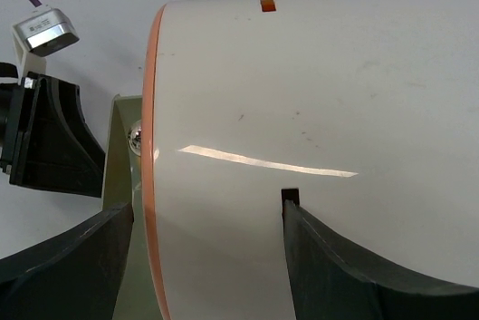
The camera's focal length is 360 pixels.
Query: Would you say the cream cylinder at (320, 85) is left or right of the gripper?
Result: right
Query: What is the depth gap between the gripper fingertips and the cream cylinder at (320, 85), along the approach direction only?
Result: 4.3 cm
